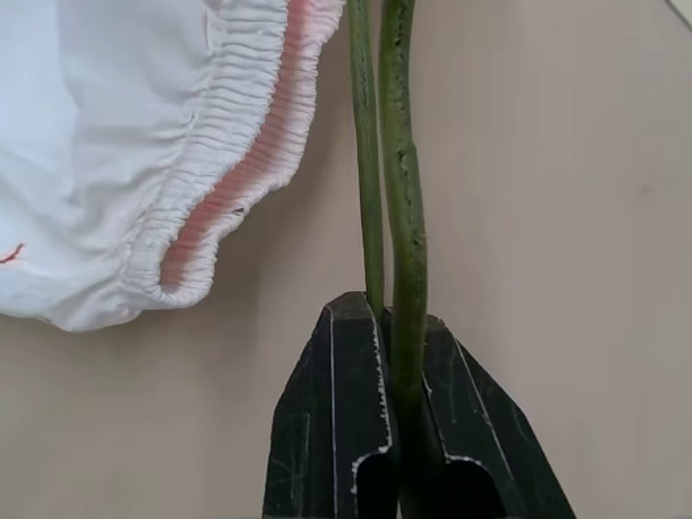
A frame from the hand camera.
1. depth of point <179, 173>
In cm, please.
About 14.2 cm.
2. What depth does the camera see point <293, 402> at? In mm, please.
About 64 mm.
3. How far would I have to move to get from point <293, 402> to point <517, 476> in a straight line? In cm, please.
About 2.7 cm.
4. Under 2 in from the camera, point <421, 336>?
No.
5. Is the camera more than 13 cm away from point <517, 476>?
No.
